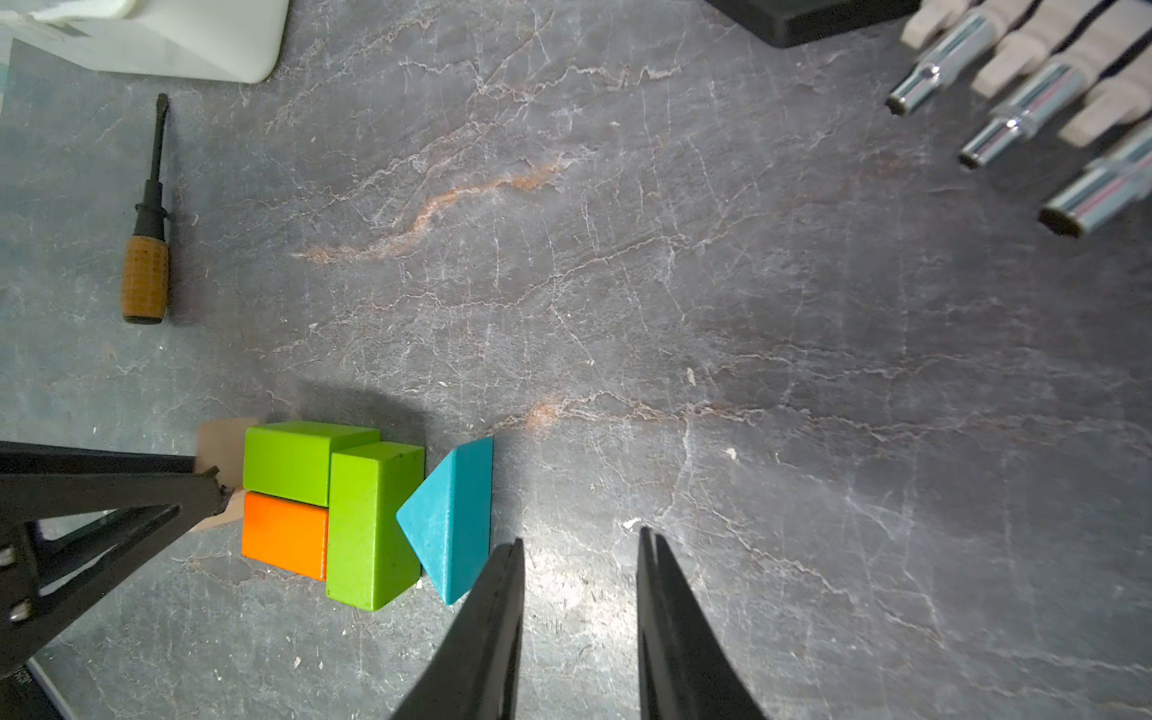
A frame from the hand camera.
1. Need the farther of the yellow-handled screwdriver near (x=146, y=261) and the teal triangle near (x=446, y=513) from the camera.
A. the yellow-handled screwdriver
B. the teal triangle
A. the yellow-handled screwdriver
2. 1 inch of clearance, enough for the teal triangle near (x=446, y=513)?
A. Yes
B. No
B. No
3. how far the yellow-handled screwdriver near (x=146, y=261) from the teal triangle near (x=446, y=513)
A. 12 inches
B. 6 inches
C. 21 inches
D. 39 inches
A. 12 inches
